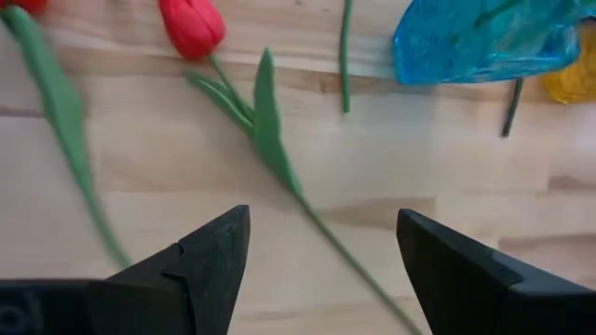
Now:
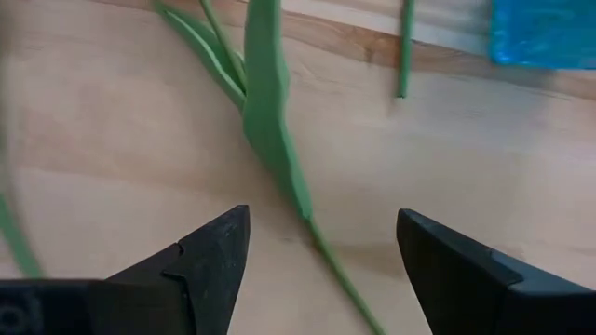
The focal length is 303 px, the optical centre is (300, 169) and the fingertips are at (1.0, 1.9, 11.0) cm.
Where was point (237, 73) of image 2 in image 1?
[244, 111]
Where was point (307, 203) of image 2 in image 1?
[299, 186]
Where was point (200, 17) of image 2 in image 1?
[215, 78]
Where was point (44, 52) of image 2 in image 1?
[112, 114]
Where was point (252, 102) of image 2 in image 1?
[260, 130]
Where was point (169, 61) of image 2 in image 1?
[198, 110]
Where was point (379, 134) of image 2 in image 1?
[337, 136]
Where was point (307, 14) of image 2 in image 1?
[283, 67]
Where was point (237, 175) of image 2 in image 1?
[249, 177]
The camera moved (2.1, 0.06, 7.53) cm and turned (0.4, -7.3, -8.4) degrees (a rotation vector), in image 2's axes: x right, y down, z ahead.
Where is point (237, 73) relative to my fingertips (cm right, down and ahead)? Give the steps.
Match in image 1: (244, 111)
Lens distortion: small
Corrected for the turn = (244, 111) rotated by (-0.4, 7.3, 8.4) degrees = (292, 109)
Parallax in x = 292 - 237 = 55 px
Pixels from centre = 292 - 300 = -8 px
Depth = (focal length * move right - pixels from centre * move ahead) / parallax = (303 * 2.1 - (-8) * 7.53) / 55 = (636.3 - (-60.24)) / 55 = 696.54 / 55 = 12.7 cm
Right of the camera = (x - centre x) * depth / focal length = (237 - 300) * 12.7 / 303 = -2.6 cm
Down from the camera = (y - centre y) * depth / focal length = (73 - 169) * 12.7 / 303 = -4.0 cm
Offset = (right, down, depth) - fingertips = (-2.6, -4.0, 12.7) - (1.0, 1.9, 11.0) = (-3.6, -5.9, 1.7) cm
Would the fingertips close on that exact spot? no
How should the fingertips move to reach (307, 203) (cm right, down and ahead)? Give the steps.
Match in image 1: (299, 186)
Lens distortion: small
Corrected for the turn = (299, 186) rotated by (-0.4, 7.3, 8.4) degrees = (335, 191)
Parallax in x = 335 - 307 = 28 px
Pixels from centre = 335 - 300 = 35 px
Depth = (focal length * move right - pixels from centre * move ahead) / parallax = (303 * 2.1 - 35 * 7.53) / 28 = (636.3 - 263.55) / 28 = 372.75 / 28 = 13.3 cm
Right of the camera = (x - centre x) * depth / focal length = (307 - 300) * 13.3 / 303 = 0.3 cm
Down from the camera = (y - centre y) * depth / focal length = (203 - 169) * 13.3 / 303 = 1.5 cm
Offset = (right, down, depth) - fingertips = (0.3, 1.5, 13.3) - (1.0, 1.9, 11.0) = (-0.7, -0.4, 2.3) cm
Would the fingertips close on that exact spot? no
